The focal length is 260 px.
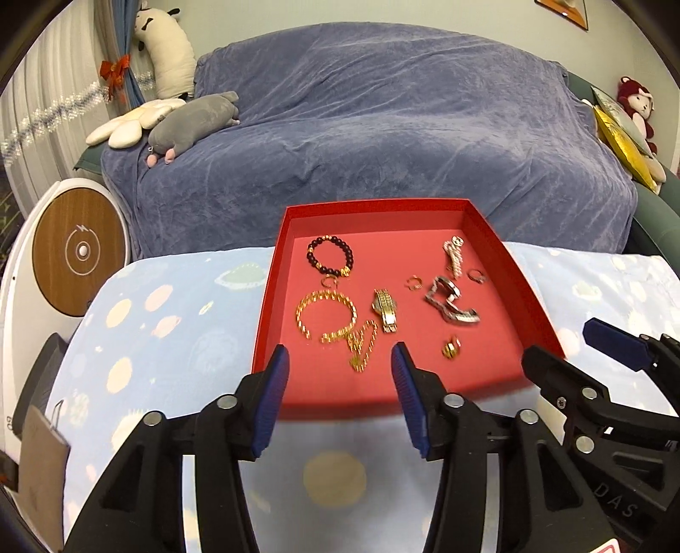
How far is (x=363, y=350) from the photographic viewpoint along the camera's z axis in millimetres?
227

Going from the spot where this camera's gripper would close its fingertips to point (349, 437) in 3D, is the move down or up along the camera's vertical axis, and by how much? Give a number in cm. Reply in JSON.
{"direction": "down", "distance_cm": 7.9}

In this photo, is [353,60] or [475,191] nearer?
[475,191]

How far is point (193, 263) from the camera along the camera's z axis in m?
0.33

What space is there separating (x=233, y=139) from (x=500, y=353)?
0.93 meters

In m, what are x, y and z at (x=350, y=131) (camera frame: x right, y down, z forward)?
(0.026, -0.466, 0.697)

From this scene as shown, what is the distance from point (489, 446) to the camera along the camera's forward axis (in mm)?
61

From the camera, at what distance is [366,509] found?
13.5 centimetres

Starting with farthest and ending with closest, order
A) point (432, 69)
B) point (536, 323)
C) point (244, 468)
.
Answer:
point (432, 69) → point (536, 323) → point (244, 468)

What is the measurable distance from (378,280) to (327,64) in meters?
1.07

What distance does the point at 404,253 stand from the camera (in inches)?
12.23

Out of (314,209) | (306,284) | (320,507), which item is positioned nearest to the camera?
(320,507)

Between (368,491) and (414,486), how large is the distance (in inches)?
1.30

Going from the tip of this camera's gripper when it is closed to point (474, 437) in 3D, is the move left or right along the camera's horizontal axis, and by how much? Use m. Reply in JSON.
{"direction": "right", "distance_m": 0.037}

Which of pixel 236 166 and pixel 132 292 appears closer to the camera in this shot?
pixel 132 292

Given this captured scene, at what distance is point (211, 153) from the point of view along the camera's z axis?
70.6 centimetres

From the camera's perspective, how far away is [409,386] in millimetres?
89

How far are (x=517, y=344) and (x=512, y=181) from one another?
2.145 ft

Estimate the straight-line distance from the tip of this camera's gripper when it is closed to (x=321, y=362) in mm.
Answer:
98

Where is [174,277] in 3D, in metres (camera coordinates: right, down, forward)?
(-0.232, -0.012, 0.314)

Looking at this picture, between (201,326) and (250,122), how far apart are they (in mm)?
989

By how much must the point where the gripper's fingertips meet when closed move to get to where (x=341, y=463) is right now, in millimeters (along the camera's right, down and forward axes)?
(0, 95, 31)

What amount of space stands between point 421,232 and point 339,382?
225mm

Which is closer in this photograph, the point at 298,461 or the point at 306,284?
the point at 298,461

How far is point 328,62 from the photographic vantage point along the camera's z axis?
2.659 feet

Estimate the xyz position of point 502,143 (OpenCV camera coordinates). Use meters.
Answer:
(0.519, -0.460, 0.640)

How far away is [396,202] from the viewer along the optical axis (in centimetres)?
31.2
